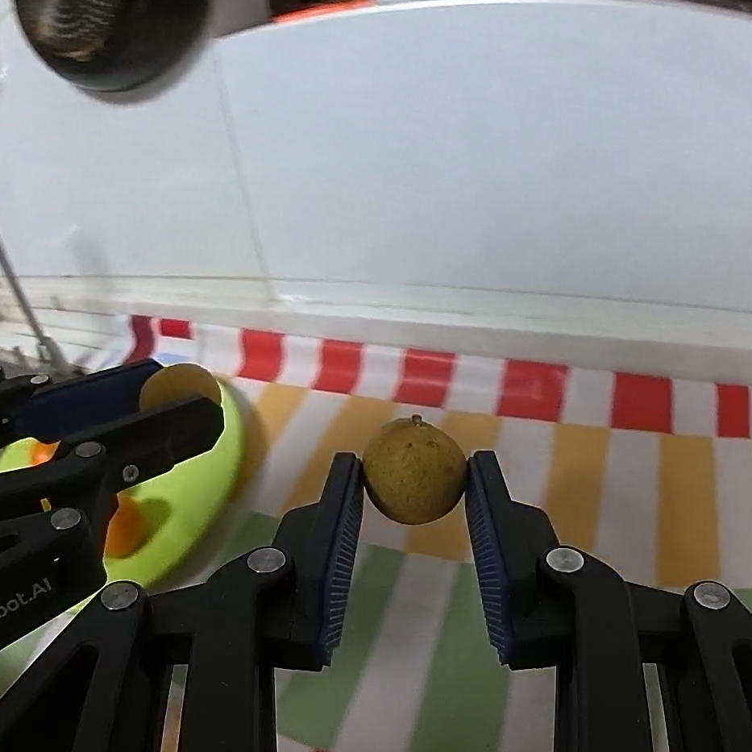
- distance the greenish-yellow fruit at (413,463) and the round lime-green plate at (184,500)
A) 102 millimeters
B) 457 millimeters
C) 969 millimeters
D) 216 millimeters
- D
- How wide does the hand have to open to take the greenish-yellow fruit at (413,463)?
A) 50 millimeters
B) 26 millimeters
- B
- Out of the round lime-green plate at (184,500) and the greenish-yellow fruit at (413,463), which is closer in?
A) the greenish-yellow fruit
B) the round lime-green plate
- A
